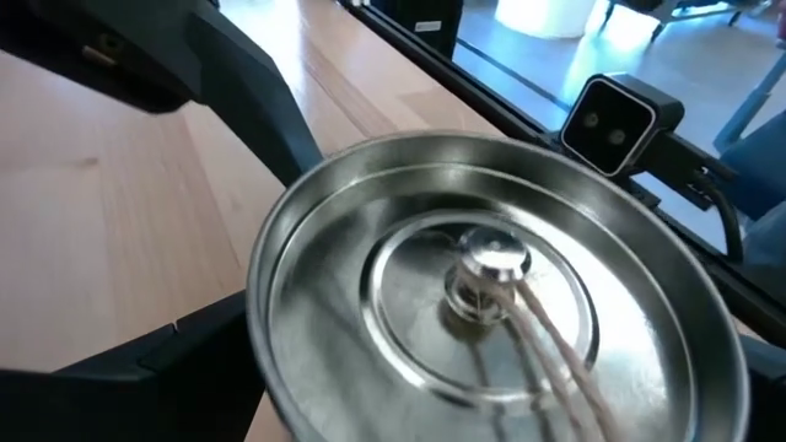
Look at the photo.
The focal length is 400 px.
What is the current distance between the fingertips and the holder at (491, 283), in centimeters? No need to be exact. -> around 4 cm
